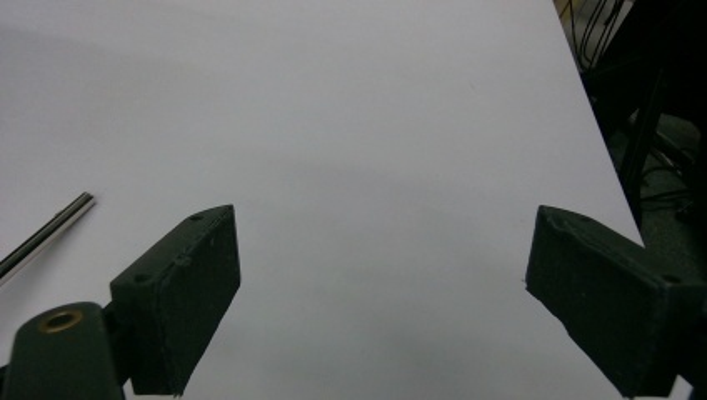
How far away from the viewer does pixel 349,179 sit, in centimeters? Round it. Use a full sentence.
Seen from the camera, pixel 349,179 lies at a depth of 18 cm.

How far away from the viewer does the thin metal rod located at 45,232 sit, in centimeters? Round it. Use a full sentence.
Seen from the camera, the thin metal rod located at 45,232 lies at a depth of 13 cm.

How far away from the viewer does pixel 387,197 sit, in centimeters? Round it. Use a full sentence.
Seen from the camera, pixel 387,197 lies at a depth of 17 cm.

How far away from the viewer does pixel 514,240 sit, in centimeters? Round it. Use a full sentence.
Seen from the camera, pixel 514,240 lies at a depth of 17 cm.

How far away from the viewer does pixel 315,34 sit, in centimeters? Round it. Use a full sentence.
Seen from the camera, pixel 315,34 lies at a depth of 26 cm.

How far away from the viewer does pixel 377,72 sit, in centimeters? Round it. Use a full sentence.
Seen from the camera, pixel 377,72 lies at a depth of 24 cm.

